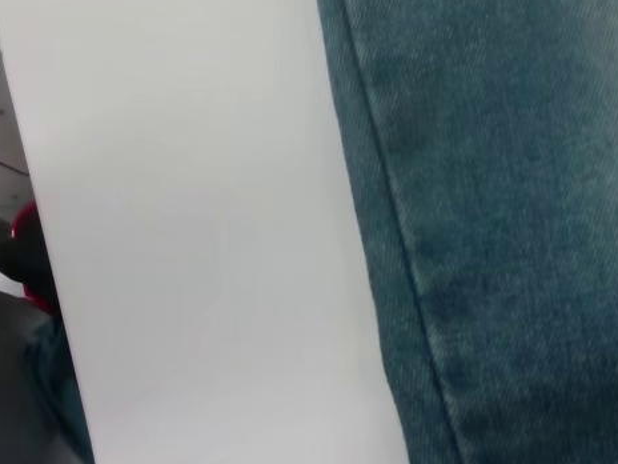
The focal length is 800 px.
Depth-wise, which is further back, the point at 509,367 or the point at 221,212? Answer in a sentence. The point at 221,212, it's more distant.
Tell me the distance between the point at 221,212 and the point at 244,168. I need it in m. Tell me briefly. About 0.014 m apart.
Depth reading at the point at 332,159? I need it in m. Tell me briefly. Roughly 0.228 m.
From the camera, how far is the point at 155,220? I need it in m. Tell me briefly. Maybe 0.239 m.
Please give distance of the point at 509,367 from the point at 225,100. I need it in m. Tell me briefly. Best guess: 0.112 m.
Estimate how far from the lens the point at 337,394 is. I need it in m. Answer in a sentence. That's 0.211 m.
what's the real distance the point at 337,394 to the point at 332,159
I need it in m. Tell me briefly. Roughly 0.065 m.
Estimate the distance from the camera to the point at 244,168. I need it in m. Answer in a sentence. I'd estimate 0.235 m.
